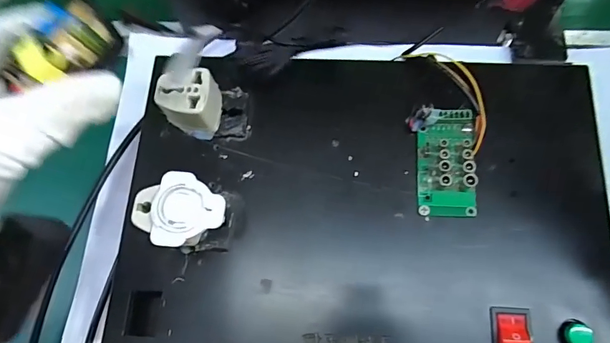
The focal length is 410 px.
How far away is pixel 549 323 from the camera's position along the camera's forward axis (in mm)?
255

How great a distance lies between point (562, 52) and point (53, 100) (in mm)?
410

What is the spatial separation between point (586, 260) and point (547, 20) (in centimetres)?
23.9

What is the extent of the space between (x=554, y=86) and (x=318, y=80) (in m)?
0.18

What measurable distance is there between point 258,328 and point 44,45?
0.655 feet

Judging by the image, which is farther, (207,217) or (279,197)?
(279,197)

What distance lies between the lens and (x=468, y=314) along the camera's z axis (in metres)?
0.26

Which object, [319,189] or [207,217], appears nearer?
[207,217]

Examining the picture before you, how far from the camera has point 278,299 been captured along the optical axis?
10.99 inches

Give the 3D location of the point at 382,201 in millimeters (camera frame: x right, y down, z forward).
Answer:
(56, 22, 291)

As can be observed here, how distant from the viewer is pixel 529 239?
277 millimetres

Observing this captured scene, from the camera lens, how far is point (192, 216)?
0.26 m

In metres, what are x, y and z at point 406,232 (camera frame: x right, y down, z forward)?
(0.072, 0.044, 0.281)

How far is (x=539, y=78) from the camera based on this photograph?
1.028 feet

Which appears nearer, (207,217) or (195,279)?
(207,217)

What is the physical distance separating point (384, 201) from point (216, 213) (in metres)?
0.12

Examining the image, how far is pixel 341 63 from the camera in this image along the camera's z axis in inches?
13.67

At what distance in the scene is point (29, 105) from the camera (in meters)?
0.18

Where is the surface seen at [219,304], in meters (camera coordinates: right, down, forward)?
(-0.059, 0.092, 0.279)

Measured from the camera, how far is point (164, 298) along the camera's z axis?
0.28m

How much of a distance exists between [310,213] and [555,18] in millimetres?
310
